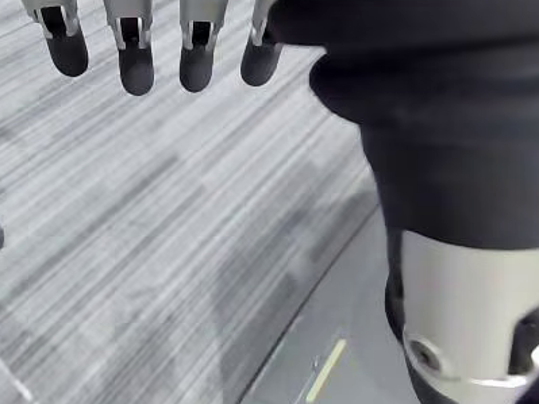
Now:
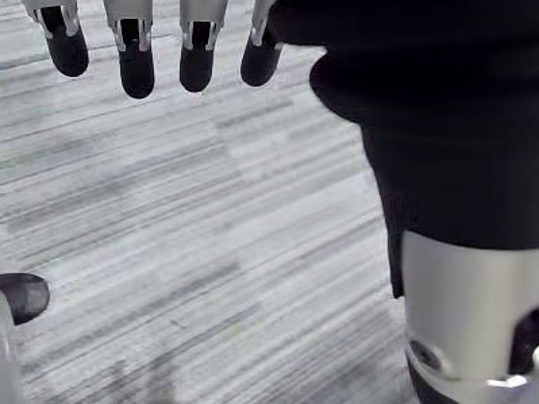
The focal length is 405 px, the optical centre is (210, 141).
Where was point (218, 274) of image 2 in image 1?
[162, 169]
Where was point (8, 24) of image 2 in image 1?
out of view
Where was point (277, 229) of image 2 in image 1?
[206, 117]
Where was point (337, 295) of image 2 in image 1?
[269, 161]
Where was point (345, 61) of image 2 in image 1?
on the gripper
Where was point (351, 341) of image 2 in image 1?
[288, 194]
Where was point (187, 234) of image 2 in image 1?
[123, 141]
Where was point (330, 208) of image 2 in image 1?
[248, 89]
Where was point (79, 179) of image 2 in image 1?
out of view
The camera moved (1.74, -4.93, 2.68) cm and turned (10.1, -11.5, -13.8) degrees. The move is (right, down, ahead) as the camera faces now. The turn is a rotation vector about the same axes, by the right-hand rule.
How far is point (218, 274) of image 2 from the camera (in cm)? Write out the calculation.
Match in image 1: (162, 169)
Lens distortion: small
Corrected for the turn = (162, 169) rotated by (-10.1, 11.5, 13.8) degrees = (229, 239)
Disparity in y = 239 - 274 = -35 px
Pixels from centre = 239 - 141 = 98 px
Depth = (focal length × move down - pixels from centre × move ahead) / disparity = (405 × (-4.93) - 98 × 2.68) / (-35) = (-1996.65 - 262.64) / (-35) = -2259.29 / (-35) = 64.6 cm
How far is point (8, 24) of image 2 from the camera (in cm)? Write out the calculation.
Match in image 1: out of view, so can't triangulate
Depth ≈ 67.5 cm
